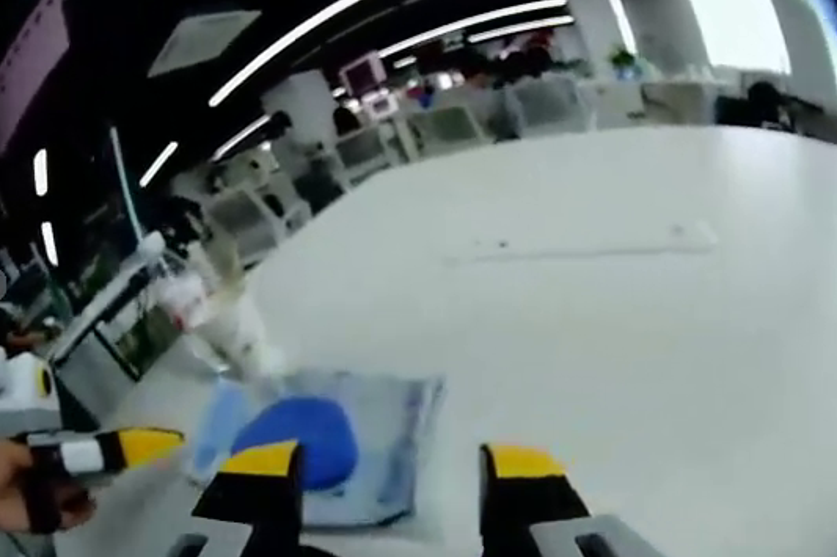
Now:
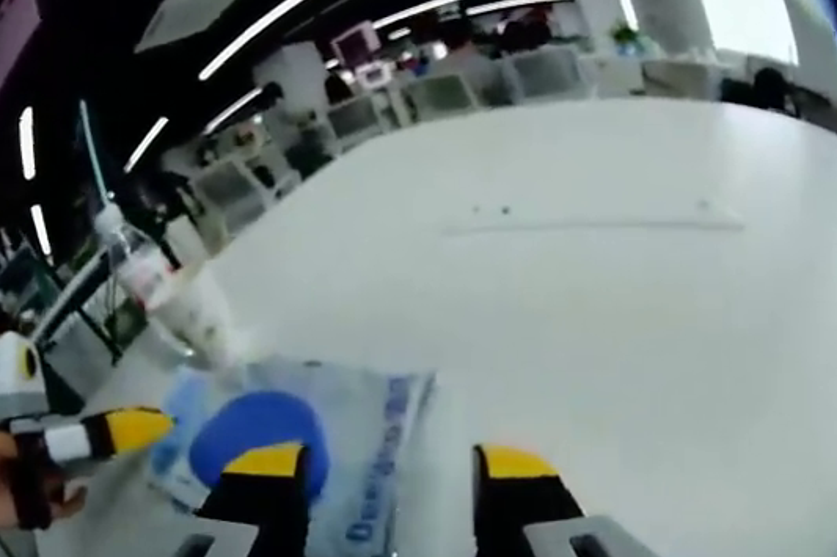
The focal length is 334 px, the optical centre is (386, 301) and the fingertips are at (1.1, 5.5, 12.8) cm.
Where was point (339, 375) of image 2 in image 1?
[365, 382]
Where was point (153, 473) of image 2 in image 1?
[194, 470]
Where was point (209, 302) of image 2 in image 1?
[246, 322]
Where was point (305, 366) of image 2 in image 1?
[335, 375]
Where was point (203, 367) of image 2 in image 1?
[239, 379]
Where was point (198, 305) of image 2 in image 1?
[236, 325]
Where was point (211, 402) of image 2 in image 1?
[249, 408]
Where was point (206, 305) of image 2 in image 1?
[243, 325]
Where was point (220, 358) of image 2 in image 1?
[254, 371]
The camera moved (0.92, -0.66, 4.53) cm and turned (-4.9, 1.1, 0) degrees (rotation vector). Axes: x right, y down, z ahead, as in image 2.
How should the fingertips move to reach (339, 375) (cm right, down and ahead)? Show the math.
Same point in image 1: (365, 382)
Lens distortion: small
With the camera's turn undone = (365, 382) rotated by (4.9, -1.1, 0) degrees = (359, 352)
Parallax in y = 352 - 375 = -23 px
Pixels from centre = 352 - 301 = 51 px
Depth = (focal length × move down - pixels from centre × move ahead) / parallax = (334 × (-0.66) - 51 × 4.53) / (-23) = (-220.44 - 231.03) / (-23) = -451.47 / (-23) = 19.6 cm
Right of the camera ≈ -2.8 cm
Down from the camera ≈ 4.5 cm
From the fingertips = (right, down, depth) - fingertips = (-2.8, 4.5, 19.6) - (1.1, 5.5, 12.8) = (-3.9, -1.0, 6.8) cm
If I closed now, would that point be between the fingertips? no
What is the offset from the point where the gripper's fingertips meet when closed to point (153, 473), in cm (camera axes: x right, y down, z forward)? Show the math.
Same point in image 1: (194, 470)
Lens distortion: too large to triangulate
Depth by eye ≈ 18.0 cm
Right of the camera ≈ -17.6 cm
Down from the camera ≈ 13.0 cm
From the fingertips = (right, down, depth) - fingertips = (-17.6, 13.0, 18.0) - (1.1, 5.5, 12.8) = (-18.7, 7.5, 5.2) cm
If I closed now, would that point be between the fingertips? no
